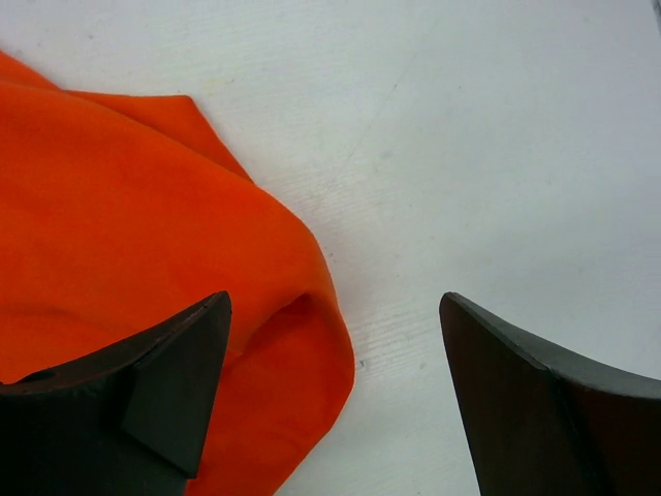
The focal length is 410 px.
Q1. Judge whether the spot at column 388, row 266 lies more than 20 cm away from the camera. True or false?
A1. True.

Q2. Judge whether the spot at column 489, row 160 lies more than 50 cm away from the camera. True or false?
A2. False.

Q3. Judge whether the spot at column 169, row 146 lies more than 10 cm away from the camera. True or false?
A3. True.

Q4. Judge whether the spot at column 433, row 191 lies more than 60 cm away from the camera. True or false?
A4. False.

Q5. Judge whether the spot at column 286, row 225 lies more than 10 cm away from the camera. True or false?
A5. True.

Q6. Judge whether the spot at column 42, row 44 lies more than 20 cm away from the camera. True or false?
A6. True.

